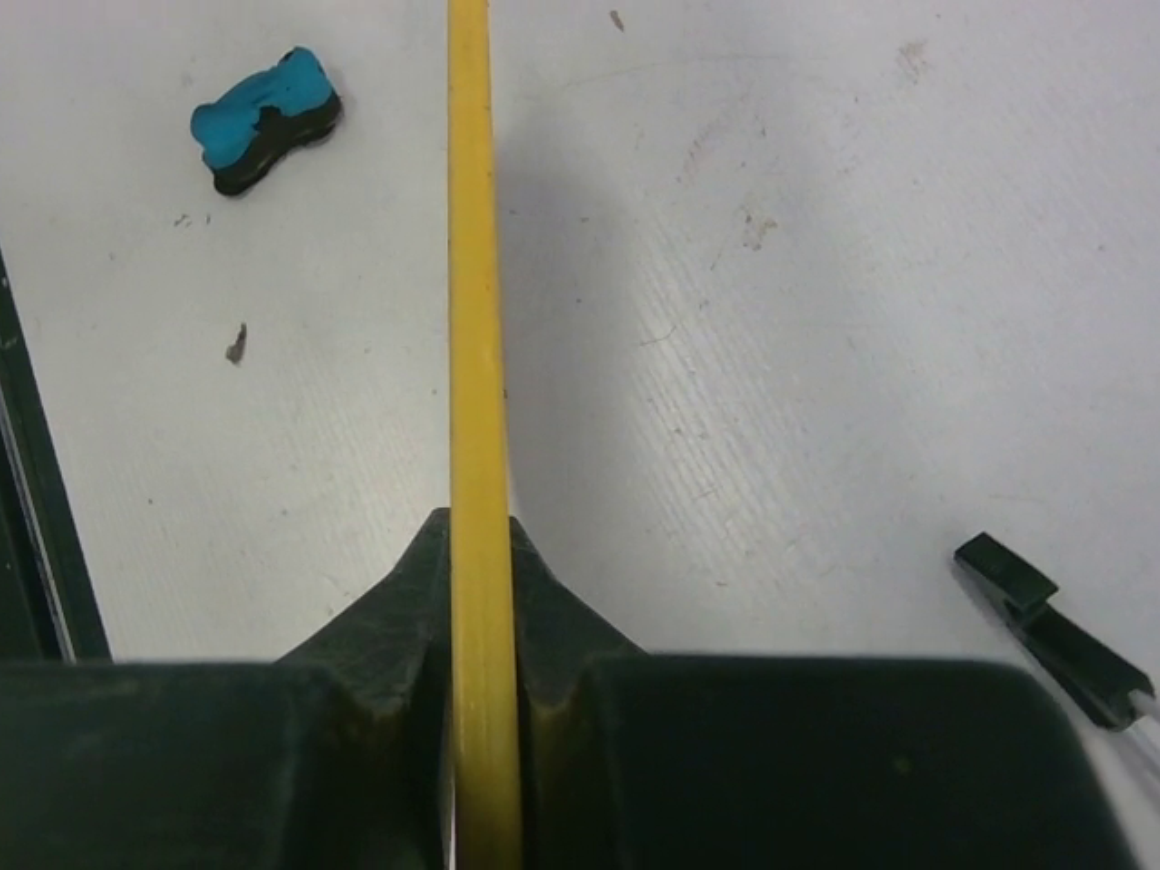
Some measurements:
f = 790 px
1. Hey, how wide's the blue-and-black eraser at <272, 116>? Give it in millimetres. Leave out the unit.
39
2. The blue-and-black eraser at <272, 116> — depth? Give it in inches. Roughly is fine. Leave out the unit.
15
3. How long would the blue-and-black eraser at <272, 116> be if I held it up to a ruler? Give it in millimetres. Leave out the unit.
72
